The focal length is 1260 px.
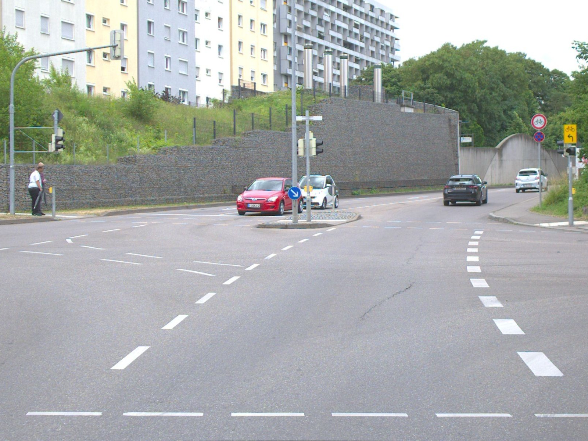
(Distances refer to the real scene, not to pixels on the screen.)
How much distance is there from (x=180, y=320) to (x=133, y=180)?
133 ft

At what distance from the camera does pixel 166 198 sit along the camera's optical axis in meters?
57.0

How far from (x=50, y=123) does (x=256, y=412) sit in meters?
42.6

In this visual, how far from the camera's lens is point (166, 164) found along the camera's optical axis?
190 ft

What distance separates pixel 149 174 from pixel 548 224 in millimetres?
20811

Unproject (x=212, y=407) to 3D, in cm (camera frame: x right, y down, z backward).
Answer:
(-59, 134, -914)

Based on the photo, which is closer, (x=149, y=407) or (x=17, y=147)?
(x=149, y=407)

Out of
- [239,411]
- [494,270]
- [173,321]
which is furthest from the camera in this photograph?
[494,270]

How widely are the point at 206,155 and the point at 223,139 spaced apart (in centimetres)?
400

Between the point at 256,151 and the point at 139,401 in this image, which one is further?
the point at 256,151

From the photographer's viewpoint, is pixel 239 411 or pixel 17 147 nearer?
pixel 239 411

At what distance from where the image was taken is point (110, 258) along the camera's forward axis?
25130 millimetres

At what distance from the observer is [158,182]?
187 feet

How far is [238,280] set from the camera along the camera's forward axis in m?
20.8

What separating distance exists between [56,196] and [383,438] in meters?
38.3

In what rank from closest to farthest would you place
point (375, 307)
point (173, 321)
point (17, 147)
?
point (173, 321) → point (375, 307) → point (17, 147)

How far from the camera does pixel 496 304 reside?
17.3m

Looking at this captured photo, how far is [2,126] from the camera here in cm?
5005

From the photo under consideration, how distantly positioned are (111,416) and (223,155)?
55.3 metres

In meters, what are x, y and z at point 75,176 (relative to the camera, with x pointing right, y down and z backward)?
(-8.74, -1.73, -50.26)

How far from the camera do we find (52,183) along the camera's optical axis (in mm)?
44302

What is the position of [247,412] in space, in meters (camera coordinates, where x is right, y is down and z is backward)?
(-0.33, 1.35, -8.94)

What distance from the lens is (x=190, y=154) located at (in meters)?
60.4
